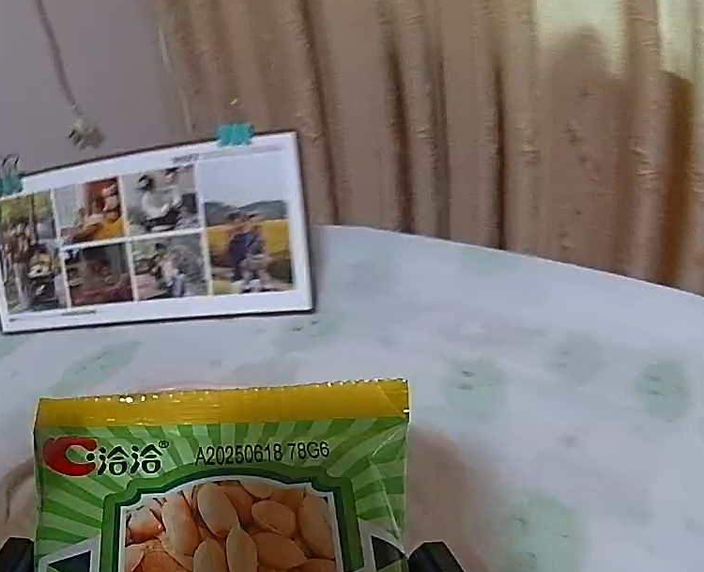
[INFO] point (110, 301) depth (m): 0.45
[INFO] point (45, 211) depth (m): 0.44
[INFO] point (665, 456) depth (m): 0.29
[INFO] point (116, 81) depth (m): 1.07
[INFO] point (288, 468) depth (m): 0.11
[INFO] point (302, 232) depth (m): 0.44
